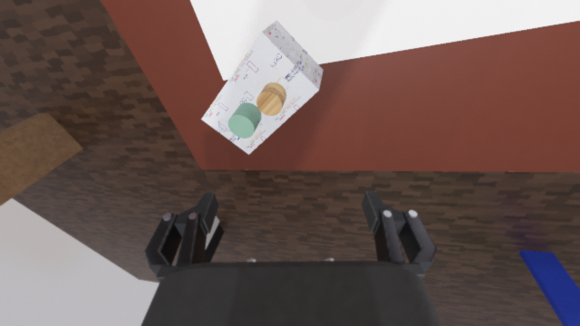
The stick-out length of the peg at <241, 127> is 1.1 in.
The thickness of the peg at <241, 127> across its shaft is 1.2 in.
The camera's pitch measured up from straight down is 44 deg.
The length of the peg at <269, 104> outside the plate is 0.9 in.
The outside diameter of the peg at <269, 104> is 1.0 in.
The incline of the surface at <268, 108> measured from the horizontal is 0 deg.
